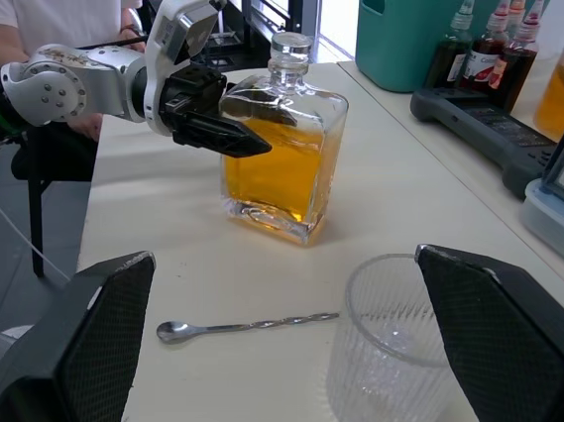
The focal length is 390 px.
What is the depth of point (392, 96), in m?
0.59
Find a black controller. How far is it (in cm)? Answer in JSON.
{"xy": [521, 151], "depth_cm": 38.4}
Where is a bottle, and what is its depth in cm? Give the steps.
Pixel: (275, 190)
Opposite edges: (257, 226), (300, 33)
Size in the image = sqrt((300 - 257)^2 + (226 - 33)^2) = 198 px
Real size: about 16.2 cm
Depth = focal length * real size / size in the image = 390 * 16.2 / 198 = 31.9 cm
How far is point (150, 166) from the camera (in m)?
0.44
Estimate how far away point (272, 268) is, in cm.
32.6
